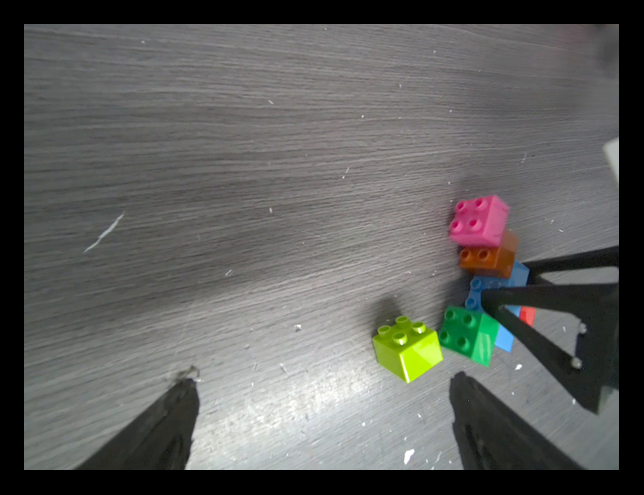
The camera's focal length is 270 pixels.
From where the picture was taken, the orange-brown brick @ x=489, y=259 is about 0.201 metres away.
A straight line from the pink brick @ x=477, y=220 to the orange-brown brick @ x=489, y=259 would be 0.030 metres long.
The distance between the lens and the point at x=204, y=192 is 0.148 metres.
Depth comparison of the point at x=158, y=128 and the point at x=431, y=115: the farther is the point at x=431, y=115.
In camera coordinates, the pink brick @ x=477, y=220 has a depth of 0.197 metres.
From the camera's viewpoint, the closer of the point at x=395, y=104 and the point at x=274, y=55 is the point at x=274, y=55.
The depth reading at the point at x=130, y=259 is 0.134 metres.
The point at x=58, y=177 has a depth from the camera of 0.124 metres.
